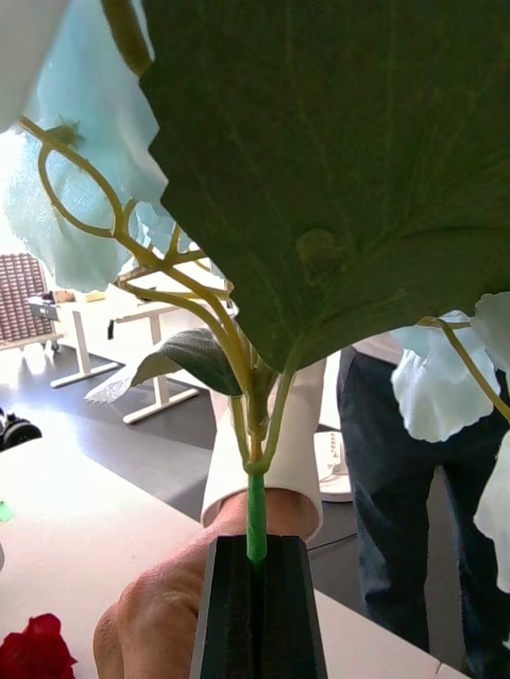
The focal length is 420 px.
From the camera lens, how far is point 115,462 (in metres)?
2.27

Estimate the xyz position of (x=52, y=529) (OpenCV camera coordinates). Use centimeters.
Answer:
(-31.4, 30.2, 66.0)

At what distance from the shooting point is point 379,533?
2.825 ft

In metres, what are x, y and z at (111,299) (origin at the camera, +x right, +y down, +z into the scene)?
(-1.015, -0.303, 3.052)

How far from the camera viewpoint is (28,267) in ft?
13.62

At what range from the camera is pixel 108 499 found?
73.0 centimetres

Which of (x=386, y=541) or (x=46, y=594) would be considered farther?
(x=386, y=541)

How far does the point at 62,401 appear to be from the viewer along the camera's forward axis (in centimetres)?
310.5

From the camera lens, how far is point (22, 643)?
1.341 ft

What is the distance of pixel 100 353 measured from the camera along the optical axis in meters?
3.97

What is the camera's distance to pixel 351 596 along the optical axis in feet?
4.49

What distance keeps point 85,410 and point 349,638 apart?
109.42 inches

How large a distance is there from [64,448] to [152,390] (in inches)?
89.85

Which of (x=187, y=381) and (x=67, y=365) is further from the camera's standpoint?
(x=67, y=365)

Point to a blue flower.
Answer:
(64,213)

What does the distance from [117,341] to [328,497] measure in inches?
99.30

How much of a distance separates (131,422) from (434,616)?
6.433ft
